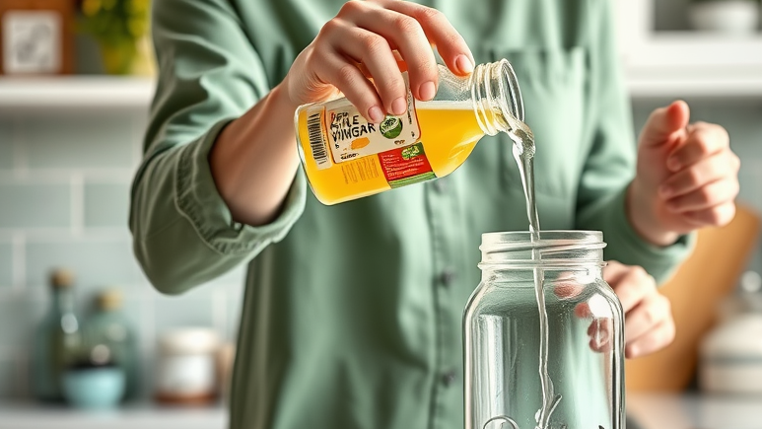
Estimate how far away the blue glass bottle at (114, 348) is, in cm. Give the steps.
Opposite edges: (108, 289), (125, 399)
Real span ≈ 23.6 cm
Span in pixels = sqrt((125 - 108)^2 + (399 - 289)^2) = 111 px
Focal length ≈ 1260 px
Distance from the camera = focal length * real span / span in pixels = 1260 * 23.6 / 111 = 267.9 cm
